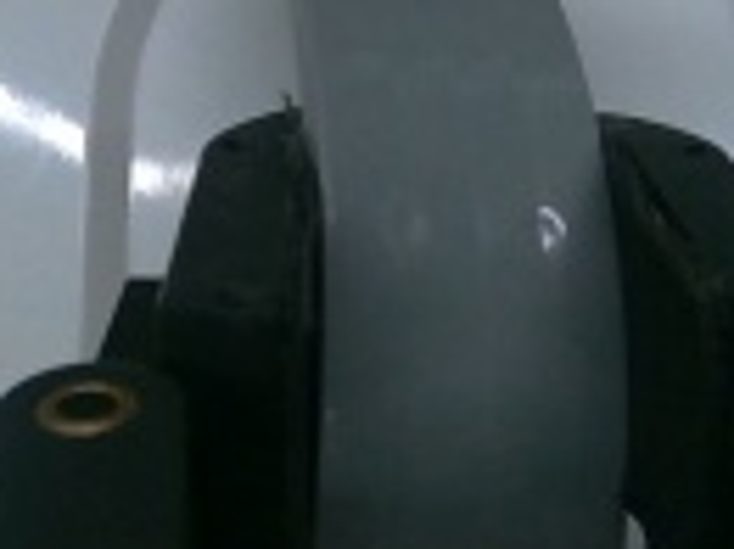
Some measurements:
Which is farther from the spot the photo was taken from, the spot at pixel (x=495, y=378) or the spot at pixel (x=725, y=2)?
=> The spot at pixel (x=725, y=2).
Check which of the spot at pixel (x=607, y=221) and the spot at pixel (x=182, y=81) is farther from the camera.
=> The spot at pixel (x=182, y=81).
What distance is there between the spot at pixel (x=495, y=378) and the spot at pixel (x=238, y=299)?
=> 1.7 centimetres.
How far from the camera would you say the spot at pixel (x=238, y=299) is?
=> 7.1 centimetres.
Could you check if the spot at pixel (x=182, y=456) is closer to the camera than 13 centimetres?
=> Yes.
Work out how far the spot at pixel (x=288, y=473) is from the camera's viewpoint.
=> 7.3 centimetres.
